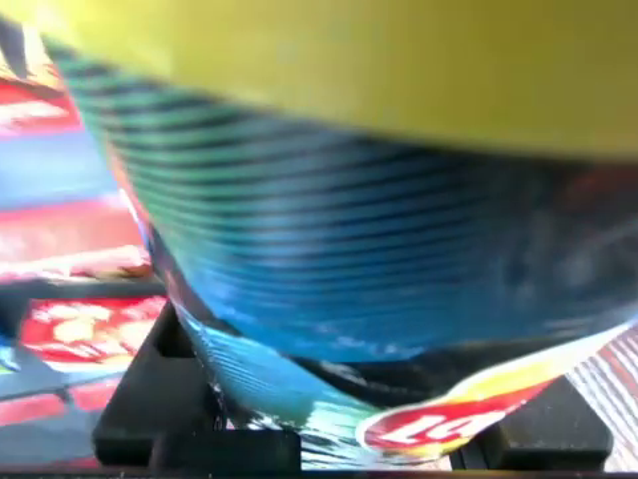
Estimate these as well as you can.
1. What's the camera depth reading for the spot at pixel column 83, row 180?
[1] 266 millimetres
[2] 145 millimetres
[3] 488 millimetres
1
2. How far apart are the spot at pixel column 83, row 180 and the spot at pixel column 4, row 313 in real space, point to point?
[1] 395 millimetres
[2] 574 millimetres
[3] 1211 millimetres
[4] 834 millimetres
1
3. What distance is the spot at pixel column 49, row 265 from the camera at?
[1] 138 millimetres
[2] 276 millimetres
2
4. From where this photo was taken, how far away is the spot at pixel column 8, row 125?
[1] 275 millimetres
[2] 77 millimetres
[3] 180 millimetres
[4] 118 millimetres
1
